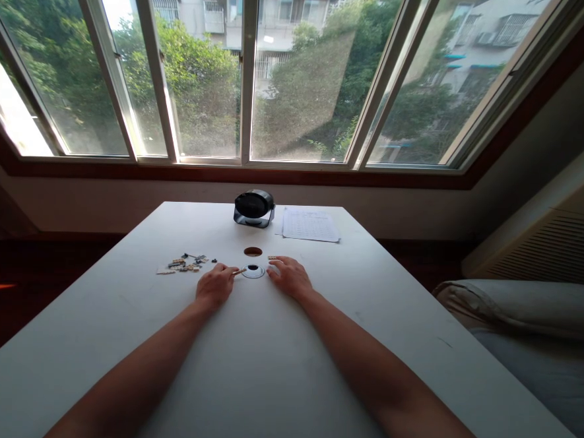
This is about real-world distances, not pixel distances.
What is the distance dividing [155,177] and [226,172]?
511 millimetres

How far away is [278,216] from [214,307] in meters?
0.588

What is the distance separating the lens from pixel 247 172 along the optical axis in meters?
1.464

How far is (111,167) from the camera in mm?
1216

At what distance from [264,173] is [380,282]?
119.2 centimetres

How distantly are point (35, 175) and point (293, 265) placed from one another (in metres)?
2.107

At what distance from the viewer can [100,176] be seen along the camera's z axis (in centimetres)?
126.9

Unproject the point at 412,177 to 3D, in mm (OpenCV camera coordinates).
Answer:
(911, -432, 1852)

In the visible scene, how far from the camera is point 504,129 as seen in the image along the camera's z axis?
1.564 meters

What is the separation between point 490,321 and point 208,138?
276.13 inches

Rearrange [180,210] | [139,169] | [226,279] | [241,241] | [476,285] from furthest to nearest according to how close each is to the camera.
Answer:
[139,169] > [476,285] > [180,210] > [241,241] > [226,279]

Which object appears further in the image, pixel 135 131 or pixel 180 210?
pixel 135 131

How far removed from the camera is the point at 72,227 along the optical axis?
1.567m

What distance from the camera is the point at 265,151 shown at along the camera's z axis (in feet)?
4.284

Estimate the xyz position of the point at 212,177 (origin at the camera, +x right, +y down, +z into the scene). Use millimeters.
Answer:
(-585, -406, 1416)

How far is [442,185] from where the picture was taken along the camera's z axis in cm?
199.3

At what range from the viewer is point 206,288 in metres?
0.433

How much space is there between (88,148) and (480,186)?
2.948m

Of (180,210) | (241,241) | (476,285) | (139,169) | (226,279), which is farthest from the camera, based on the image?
(139,169)

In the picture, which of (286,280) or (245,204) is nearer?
(286,280)

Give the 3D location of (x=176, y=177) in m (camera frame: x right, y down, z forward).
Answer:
(-0.807, -0.385, 1.311)

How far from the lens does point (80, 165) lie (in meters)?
1.175

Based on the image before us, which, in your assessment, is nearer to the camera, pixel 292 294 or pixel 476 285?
pixel 292 294
